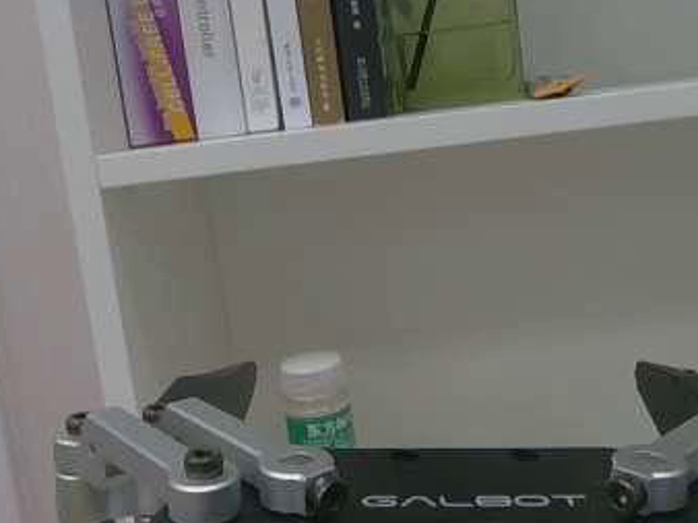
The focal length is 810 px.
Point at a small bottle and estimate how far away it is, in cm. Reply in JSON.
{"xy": [312, 381], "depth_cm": 48.8}
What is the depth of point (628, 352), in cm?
70.6
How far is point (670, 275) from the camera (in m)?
0.701
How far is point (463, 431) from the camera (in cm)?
71.6
